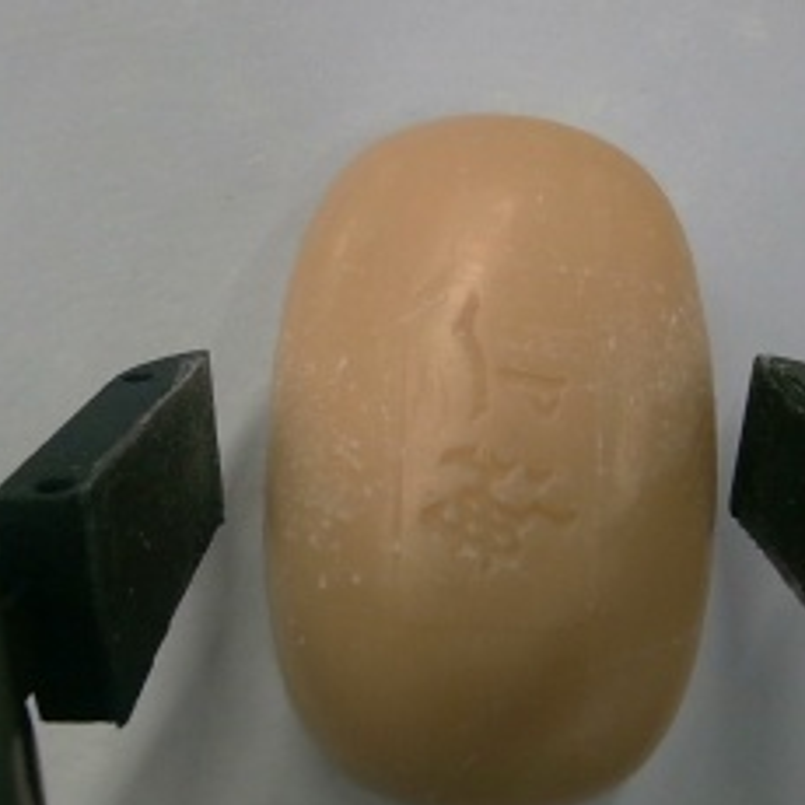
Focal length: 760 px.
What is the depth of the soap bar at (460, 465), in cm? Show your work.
Actual size: about 5.1 cm
Edge pixels: (271, 465), (715, 465)
Size in pixels = 715 - 271 = 444 px
Distance = focal length * actual size / size in pixels = 760 * 5.1 / 444 = 8.7 cm
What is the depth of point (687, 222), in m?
0.12
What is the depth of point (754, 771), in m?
0.11
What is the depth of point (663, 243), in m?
0.09
